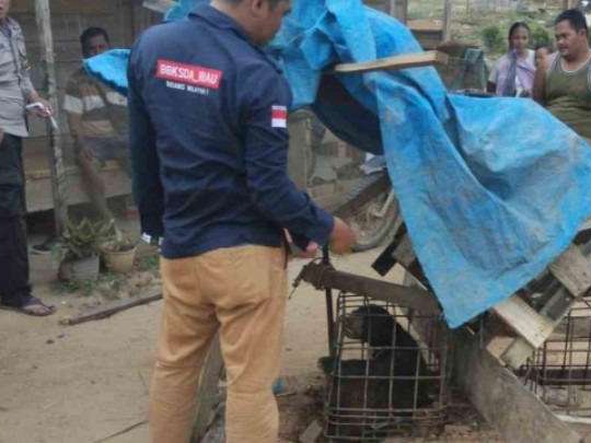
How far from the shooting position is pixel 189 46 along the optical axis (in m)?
2.59

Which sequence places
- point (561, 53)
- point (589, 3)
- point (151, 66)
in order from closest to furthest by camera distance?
1. point (151, 66)
2. point (561, 53)
3. point (589, 3)

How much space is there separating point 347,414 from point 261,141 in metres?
1.49

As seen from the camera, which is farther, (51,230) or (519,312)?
(51,230)

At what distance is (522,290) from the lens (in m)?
3.17

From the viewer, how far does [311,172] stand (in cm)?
707

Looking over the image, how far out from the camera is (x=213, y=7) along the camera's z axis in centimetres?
265

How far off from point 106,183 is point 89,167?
18 cm

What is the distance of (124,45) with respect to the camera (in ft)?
26.2

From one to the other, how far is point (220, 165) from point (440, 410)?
1.49 m

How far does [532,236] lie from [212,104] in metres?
1.17

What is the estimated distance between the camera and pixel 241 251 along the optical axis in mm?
2674

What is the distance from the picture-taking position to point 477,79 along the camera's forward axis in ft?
25.8

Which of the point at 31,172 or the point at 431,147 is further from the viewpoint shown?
the point at 31,172

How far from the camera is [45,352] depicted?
483 cm

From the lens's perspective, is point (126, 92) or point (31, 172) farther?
point (31, 172)

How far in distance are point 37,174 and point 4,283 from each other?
1.09 meters

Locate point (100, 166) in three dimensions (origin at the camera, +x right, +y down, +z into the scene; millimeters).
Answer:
(-1406, -394, 6288)

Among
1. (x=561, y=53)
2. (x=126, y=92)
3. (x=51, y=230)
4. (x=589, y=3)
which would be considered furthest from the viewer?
(x=589, y=3)

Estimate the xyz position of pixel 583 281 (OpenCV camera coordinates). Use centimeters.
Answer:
(101, 21, 298)

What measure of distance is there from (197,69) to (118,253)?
3711mm

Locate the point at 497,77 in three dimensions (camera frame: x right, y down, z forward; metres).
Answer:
(1.95, -1.39, 8.25)

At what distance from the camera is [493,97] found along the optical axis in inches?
126
